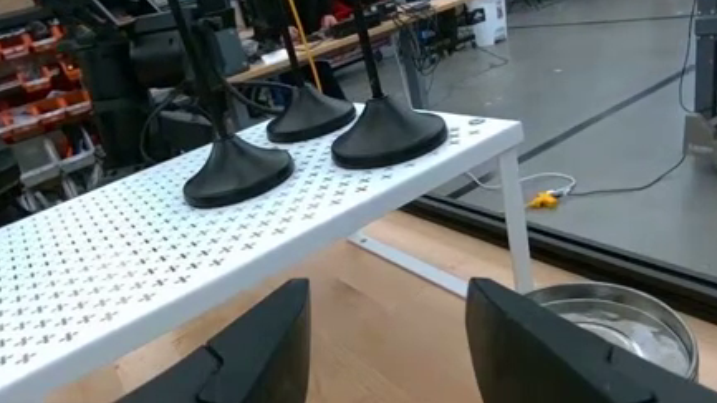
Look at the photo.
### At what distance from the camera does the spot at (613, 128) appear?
The spot at (613, 128) appears at a camera distance of 277.4 cm.

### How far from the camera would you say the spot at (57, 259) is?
The camera is separated from the spot at (57, 259) by 27.8 cm.

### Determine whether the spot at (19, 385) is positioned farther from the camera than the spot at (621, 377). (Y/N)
Y.

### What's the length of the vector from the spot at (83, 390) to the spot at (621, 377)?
The distance separating the spot at (83, 390) and the spot at (621, 377) is roughly 42.5 cm.

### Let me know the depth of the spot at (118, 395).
The estimated depth of the spot at (118, 395) from the camera is 38.2 cm.

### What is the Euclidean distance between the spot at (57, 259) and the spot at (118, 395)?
The actual distance between the spot at (57, 259) and the spot at (118, 395) is close to 15.3 cm.

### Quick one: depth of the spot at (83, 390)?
Looking through the camera, the spot at (83, 390) is about 39.4 cm away.

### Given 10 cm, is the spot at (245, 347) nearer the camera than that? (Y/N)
Y.

